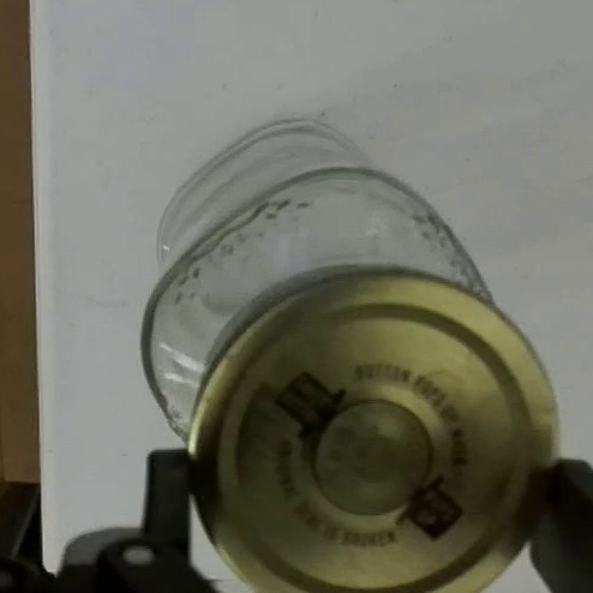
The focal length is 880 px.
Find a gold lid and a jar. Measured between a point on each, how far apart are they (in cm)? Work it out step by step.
Gold lid: at (371, 444), depth ≈ 15.8 cm
Jar: at (349, 382), depth ≈ 15.7 cm
Difference in the image plane ≈ 1.2 cm
Depth difference = 15.8 − 15.7 = 0.1 cm
Straight-line distance = √(difference in the image plane² + depth difference²) = √(1.2² + 0.1²) = 1.2 cm
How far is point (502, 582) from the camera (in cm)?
41.5
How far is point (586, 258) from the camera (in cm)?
34.0
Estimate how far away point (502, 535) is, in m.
0.161
